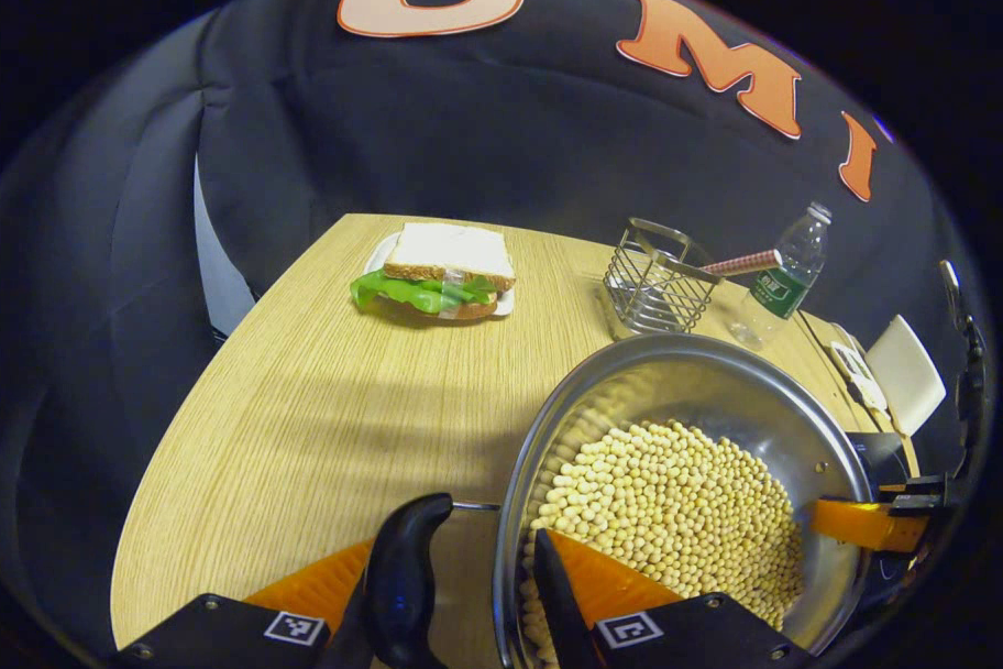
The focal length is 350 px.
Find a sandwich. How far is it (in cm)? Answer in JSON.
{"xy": [445, 274], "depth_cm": 26.2}
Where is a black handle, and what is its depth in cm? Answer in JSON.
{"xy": [397, 582], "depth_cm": 9.7}
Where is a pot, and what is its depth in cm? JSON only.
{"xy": [661, 376], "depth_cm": 18.2}
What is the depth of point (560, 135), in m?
0.36
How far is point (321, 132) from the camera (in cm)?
36.8
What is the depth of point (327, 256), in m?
0.36
